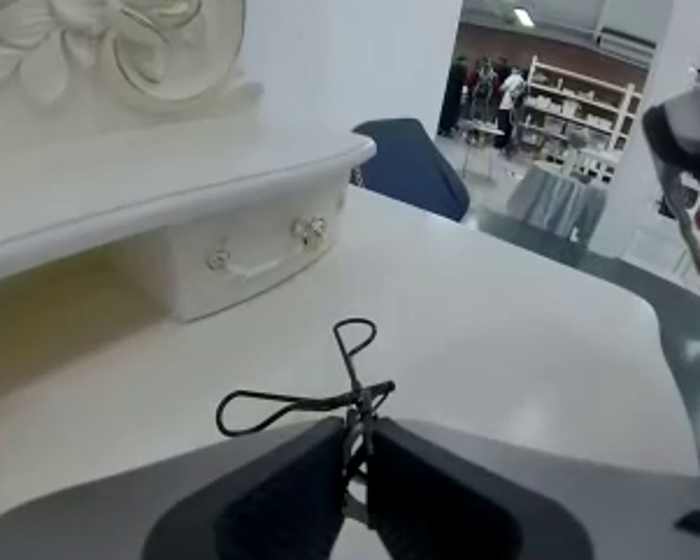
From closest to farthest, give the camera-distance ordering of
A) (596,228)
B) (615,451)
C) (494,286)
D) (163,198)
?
(163,198) < (615,451) < (494,286) < (596,228)

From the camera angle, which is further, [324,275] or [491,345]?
[324,275]

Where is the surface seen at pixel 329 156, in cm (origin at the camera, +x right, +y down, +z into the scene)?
(-1.3, -7.9, 21.5)

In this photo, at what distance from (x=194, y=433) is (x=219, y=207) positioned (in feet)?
0.351

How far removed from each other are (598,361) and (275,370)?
22.7 centimetres

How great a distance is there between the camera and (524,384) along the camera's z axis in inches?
7.99

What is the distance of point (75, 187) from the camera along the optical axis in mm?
134

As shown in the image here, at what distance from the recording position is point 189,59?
21.7cm

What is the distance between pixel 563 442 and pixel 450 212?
0.629 m

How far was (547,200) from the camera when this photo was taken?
7.562 feet

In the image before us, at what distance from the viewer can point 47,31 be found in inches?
5.35

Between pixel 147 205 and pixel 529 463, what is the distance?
0.516 feet

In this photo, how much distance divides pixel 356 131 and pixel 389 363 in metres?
0.434

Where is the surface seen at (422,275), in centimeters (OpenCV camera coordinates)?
(6.0, -0.4, 28.8)

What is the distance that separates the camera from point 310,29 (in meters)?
0.349

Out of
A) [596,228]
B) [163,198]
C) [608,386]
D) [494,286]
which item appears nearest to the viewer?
[163,198]

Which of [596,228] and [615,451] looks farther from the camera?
[596,228]

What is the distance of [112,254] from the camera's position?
0.213 m

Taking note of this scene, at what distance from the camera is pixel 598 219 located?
214.5 cm

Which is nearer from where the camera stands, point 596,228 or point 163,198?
point 163,198

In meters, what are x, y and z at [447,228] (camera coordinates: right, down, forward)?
(0.105, -0.055, 0.368)

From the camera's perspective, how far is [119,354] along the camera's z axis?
175mm

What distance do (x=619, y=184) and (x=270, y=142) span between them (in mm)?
2596
